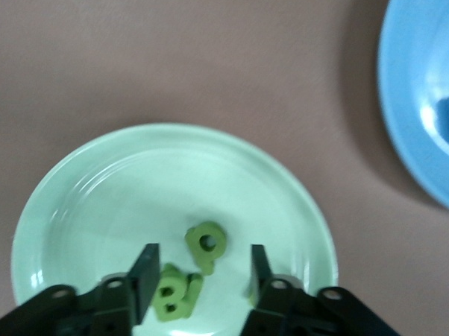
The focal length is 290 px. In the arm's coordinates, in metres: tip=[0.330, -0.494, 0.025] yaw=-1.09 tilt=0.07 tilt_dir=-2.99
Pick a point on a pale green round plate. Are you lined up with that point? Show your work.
Pale green round plate: pixel (142, 183)
Going straight down, the gripper lands at: (206, 254)
Offset right in the image ≈ -0.040 m
Offset up in the image ≈ 0.045 m
Image right, in the arm's axes = (cos(yaw), sin(yaw)) = (cos(-1.09), sin(-1.09)) = (0.462, -0.887)
Image up, in the arm's axes = (-sin(yaw), cos(yaw)) = (0.887, 0.462)
Move = offset right × image right + offset up × image up = -0.040 × (0.462, -0.887) + 0.045 × (0.887, 0.462) = (0.021, 0.056) m
Target = tip + move = (0.330, -0.494) + (0.021, 0.056) = (0.351, -0.438) m
Distance to move = √(0.021² + 0.056²) = 0.060 m
Lined up (within 0.02 m)? 0.060 ≥ 0.02, so no
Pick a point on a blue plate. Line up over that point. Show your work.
Blue plate: pixel (419, 36)
Going straight down, the gripper lands at: (206, 254)
Offset right in the image ≈ 0.123 m
Offset up in the image ≈ 0.129 m
Image right, in the arm's axes = (cos(yaw), sin(yaw)) = (cos(-1.09), sin(-1.09)) = (0.462, -0.887)
Image up, in the arm's axes = (-sin(yaw), cos(yaw)) = (0.887, 0.462)
Move = offset right × image right + offset up × image up = 0.123 × (0.462, -0.887) + 0.129 × (0.887, 0.462) = (0.171, -0.050) m
Target = tip + move = (0.330, -0.494) + (0.171, -0.050) = (0.501, -0.544) m
Distance to move = √(0.171² + (-0.050)²) = 0.178 m
Lined up before moving (within 0.02 m)? 0.178 ≥ 0.02, so no
